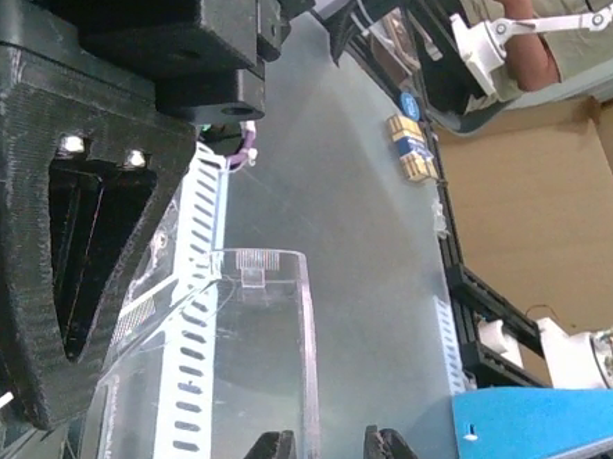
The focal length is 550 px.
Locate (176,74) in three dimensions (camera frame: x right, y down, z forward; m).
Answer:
(-0.029, -0.035, 0.127)

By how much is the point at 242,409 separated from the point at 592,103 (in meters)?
3.445

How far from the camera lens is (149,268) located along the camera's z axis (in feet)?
1.090

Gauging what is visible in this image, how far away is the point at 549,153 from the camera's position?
3207mm

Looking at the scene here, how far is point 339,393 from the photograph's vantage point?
1.417 ft

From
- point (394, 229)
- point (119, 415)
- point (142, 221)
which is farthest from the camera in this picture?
point (394, 229)

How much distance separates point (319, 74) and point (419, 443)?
1.389 feet

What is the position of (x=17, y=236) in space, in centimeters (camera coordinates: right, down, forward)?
(-5.4, 0.1, 10.3)

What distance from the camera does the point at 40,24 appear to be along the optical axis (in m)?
0.096

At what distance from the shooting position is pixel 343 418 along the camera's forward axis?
42.2cm

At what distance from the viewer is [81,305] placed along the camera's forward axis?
13.2cm

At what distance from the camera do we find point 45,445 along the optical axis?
24.5 centimetres

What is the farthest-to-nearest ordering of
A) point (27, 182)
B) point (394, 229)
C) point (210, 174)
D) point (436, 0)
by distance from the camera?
point (436, 0)
point (394, 229)
point (210, 174)
point (27, 182)

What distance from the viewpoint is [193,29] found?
10.3 cm

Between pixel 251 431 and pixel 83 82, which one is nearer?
pixel 83 82

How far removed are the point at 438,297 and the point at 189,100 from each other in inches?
22.83

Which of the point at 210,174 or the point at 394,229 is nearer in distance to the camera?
the point at 210,174

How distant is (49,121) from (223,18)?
3.8cm

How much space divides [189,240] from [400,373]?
0.860ft

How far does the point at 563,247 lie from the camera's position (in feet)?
9.671

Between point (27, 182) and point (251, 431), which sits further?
point (251, 431)

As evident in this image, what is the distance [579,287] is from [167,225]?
2.930 m

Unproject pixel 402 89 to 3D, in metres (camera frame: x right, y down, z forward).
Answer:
(0.155, -0.224, 0.884)
